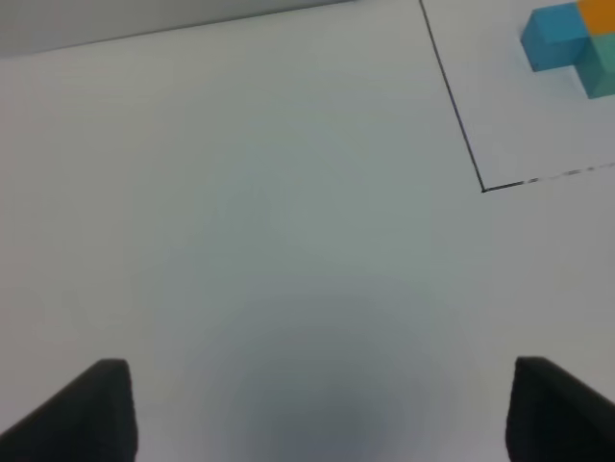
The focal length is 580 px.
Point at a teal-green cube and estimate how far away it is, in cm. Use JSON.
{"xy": [594, 66], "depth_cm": 51.3}
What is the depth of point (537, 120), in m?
0.524
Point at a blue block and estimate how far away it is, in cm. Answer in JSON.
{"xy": [555, 34], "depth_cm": 51.2}
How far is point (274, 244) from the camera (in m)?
0.489
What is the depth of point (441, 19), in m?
0.571
